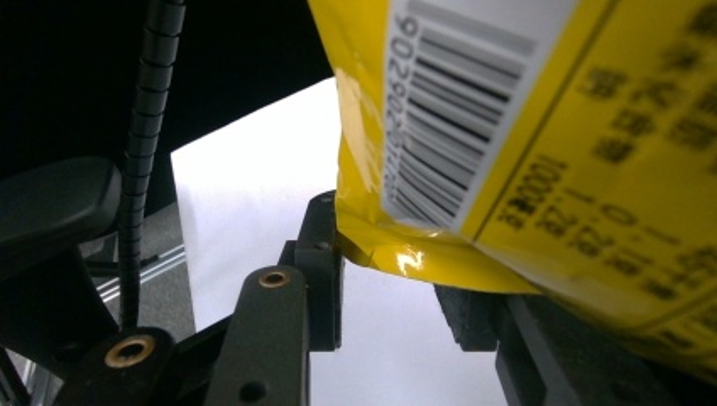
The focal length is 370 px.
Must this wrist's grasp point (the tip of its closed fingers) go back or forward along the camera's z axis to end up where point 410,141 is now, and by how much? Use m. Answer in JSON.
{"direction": "back", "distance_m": 0.058}

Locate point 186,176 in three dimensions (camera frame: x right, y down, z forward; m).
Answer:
(-0.163, -0.025, 0.349)

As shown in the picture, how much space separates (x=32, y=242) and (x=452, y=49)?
24.7cm

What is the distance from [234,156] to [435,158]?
327 mm

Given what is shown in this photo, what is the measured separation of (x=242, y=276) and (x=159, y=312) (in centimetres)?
111.0

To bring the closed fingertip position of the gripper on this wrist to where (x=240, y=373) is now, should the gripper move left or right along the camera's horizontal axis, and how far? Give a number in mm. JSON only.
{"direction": "left", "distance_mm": 25}

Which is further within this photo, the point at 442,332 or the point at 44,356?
the point at 44,356

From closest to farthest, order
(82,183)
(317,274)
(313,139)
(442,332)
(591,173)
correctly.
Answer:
(591,173) < (317,274) < (442,332) < (82,183) < (313,139)

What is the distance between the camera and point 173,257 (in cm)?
128.5

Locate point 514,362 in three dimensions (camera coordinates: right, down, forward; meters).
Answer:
(0.030, 0.031, 0.070)

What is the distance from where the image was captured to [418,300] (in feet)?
0.686

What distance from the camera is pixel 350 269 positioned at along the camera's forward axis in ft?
0.767

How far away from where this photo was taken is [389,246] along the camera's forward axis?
7.5 centimetres

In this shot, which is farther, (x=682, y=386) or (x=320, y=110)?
(x=320, y=110)

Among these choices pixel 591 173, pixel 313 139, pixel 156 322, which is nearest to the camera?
pixel 591 173

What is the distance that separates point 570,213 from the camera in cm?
5.4

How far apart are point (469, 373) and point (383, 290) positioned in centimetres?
6.5

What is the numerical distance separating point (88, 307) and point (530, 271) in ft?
0.979

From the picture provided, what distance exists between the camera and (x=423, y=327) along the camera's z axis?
7.78 inches

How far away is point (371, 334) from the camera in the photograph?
0.666 ft

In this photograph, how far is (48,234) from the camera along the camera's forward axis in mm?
201

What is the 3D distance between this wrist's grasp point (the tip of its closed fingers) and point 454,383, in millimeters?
109

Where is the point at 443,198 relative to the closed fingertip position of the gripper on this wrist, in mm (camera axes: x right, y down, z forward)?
(5, -7, -55)

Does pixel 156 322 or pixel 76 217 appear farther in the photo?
pixel 156 322

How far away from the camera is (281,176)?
31.3cm

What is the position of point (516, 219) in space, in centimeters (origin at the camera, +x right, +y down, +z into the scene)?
(2.6, 0.3, 6.1)

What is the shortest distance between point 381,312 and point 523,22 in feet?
0.612
